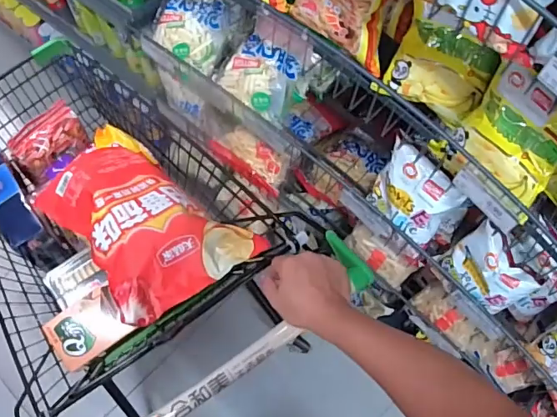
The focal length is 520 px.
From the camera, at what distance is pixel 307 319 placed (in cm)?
59.1

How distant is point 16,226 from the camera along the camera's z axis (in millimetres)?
940

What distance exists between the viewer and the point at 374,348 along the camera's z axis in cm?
50.9

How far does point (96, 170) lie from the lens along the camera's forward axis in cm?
91.5

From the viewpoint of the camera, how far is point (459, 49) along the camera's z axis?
0.664 meters

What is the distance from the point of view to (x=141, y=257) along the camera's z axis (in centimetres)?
80.5

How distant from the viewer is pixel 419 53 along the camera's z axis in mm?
687

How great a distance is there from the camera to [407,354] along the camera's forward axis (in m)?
0.474

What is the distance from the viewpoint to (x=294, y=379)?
1.411 metres
